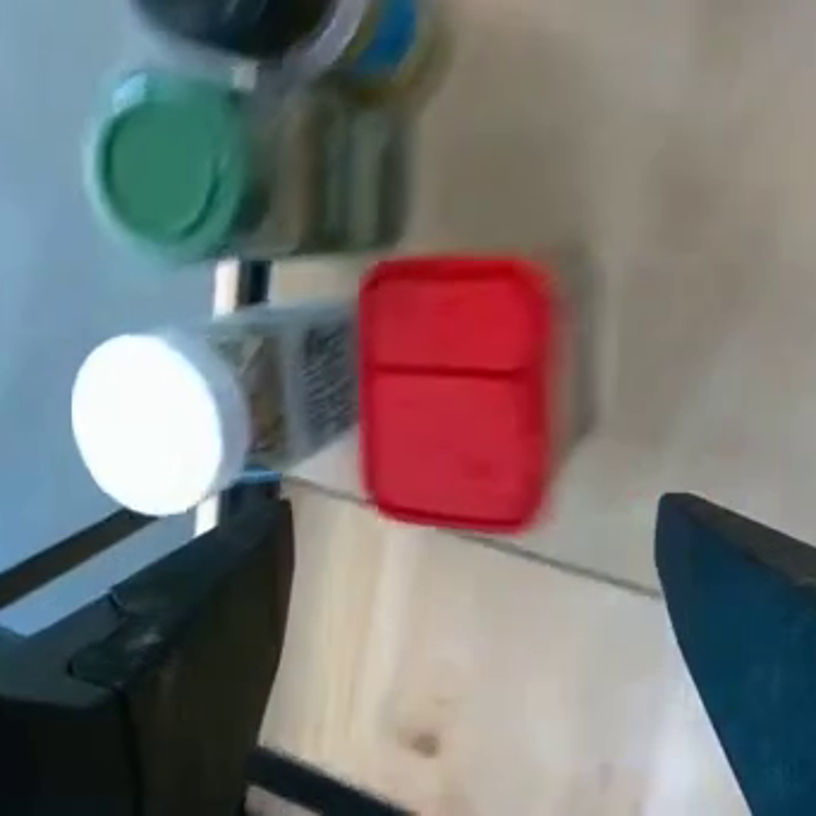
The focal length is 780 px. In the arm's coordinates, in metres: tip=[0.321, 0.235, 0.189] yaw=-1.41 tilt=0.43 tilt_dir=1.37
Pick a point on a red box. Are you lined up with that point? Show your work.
Red box: pixel (453, 391)
Spot straight below the gripper: (631, 359)
Gap right in the image ≈ -0.028 m
Gap up in the image ≈ 0.004 m
Image right, in the arm's axes = (cos(yaw), sin(yaw)) = (cos(-1.41), sin(-1.41)) = (0.160, -0.987)
Image up, in the arm's axes = (-sin(yaw), cos(yaw)) = (0.987, 0.160)
Move = gap right × image right + gap up × image up = -0.028 × (0.160, -0.987) + 0.004 × (0.987, 0.160) = (-0.001, 0.028) m
Target = tip + move = (0.321, 0.235) + (-0.001, 0.028) = (0.320, 0.263) m
Length of the move = √((-0.001)² + 0.028²) = 0.028 m
Lined up (within 0.02 m)? 0.028 ≥ 0.02, so no
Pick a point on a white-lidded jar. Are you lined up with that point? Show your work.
White-lidded jar: pixel (149, 422)
Spot straight below the gripper: (631, 359)
Gap right in the image ≈ -0.090 m
Gap up in the image ≈ -0.002 m
Image right, in the arm's axes = (cos(yaw), sin(yaw)) = (cos(-1.41), sin(-1.41)) = (0.160, -0.987)
Image up, in the arm's axes = (-sin(yaw), cos(yaw)) = (0.987, 0.160)
Move = gap right × image right + gap up × image up = -0.090 × (0.160, -0.987) + (-0.002) × (0.987, 0.160) = (-0.016, 0.089) m
Target = tip + move = (0.321, 0.235) + (-0.016, 0.089) = (0.305, 0.324) m
Length of the move = √((-0.016)² + 0.089²) = 0.090 m
Lined up (within 0.02 m)? 0.090 ≥ 0.02, so no
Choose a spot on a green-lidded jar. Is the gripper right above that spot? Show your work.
Green-lidded jar: pixel (180, 168)
Spot straight below the gripper: (631, 359)
Gap right in the image ≈ -0.076 m
Gap up in the image ≈ 0.054 m
Image right, in the arm's axes = (cos(yaw), sin(yaw)) = (cos(-1.41), sin(-1.41)) = (0.160, -0.987)
Image up, in the arm's axes = (-sin(yaw), cos(yaw)) = (0.987, 0.160)
Move = gap right × image right + gap up × image up = -0.076 × (0.160, -0.987) + 0.054 × (0.987, 0.160) = (0.041, 0.084) m
Target = tip + move = (0.321, 0.235) + (0.041, 0.084) = (0.362, 0.319) m
Length of the move = √(0.041² + 0.084²) = 0.093 m
Lined up (within 0.02 m)? 0.093 ≥ 0.02, so no
